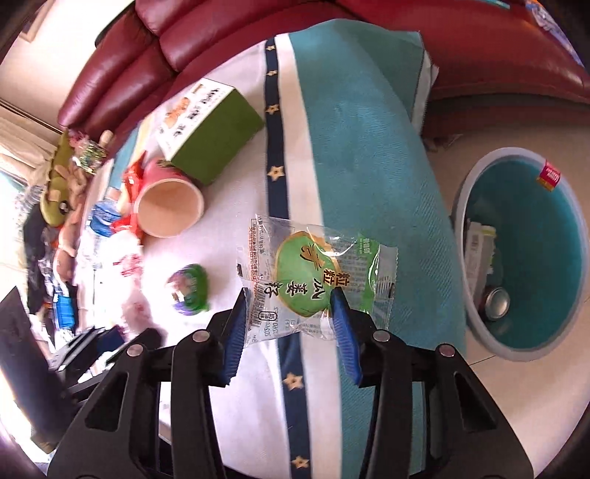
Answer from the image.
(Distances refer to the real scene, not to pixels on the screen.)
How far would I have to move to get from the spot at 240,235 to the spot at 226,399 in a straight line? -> 6.2 inches
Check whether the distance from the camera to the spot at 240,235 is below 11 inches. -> yes
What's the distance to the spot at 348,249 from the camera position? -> 5.0 inches
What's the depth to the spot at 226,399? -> 6.5 inches
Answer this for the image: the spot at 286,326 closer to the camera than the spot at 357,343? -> no
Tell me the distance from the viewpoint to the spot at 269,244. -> 4.9 inches
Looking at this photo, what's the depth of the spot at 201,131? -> 7.3 inches
